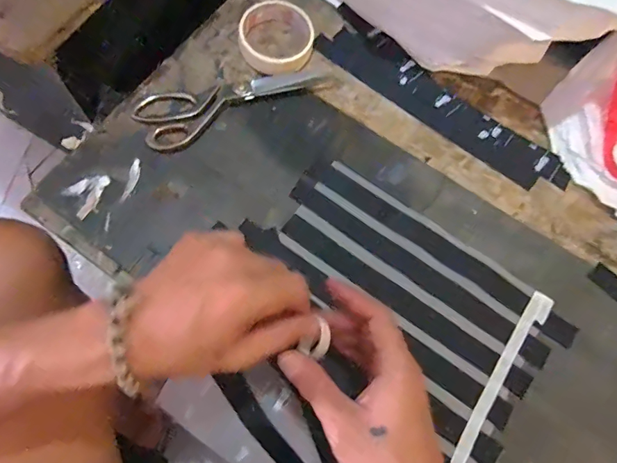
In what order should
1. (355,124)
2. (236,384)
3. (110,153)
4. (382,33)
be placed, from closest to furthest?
(236,384) → (110,153) → (355,124) → (382,33)

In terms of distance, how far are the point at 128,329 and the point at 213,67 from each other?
14.21 inches

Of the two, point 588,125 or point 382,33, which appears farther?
point 382,33

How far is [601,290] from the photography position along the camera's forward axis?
1.521ft

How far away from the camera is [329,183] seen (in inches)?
18.69

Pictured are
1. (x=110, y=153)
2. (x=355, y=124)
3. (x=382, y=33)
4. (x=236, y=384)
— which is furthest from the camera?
(x=382, y=33)

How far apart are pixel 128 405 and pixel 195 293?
0.289 metres

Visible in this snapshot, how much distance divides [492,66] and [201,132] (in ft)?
1.203

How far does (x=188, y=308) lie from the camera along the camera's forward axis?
0.250 metres

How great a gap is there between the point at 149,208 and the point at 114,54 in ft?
0.830

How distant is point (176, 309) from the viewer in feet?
0.825

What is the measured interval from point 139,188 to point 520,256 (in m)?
0.412

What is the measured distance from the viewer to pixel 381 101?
52.2cm

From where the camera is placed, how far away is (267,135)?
1.589 feet

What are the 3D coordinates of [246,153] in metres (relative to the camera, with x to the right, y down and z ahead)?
(-0.071, -0.087, 0.474)

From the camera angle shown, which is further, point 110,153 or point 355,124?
point 355,124

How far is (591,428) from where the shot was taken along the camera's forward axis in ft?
1.344

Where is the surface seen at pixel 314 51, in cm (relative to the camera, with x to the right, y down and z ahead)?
(0.6, -22.1, 52.5)

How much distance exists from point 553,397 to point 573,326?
0.242 ft

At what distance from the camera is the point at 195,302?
251 millimetres

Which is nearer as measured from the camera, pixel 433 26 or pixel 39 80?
pixel 433 26

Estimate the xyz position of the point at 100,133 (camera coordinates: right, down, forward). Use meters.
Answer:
(-0.229, -0.107, 0.455)

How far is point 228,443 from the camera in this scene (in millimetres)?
722
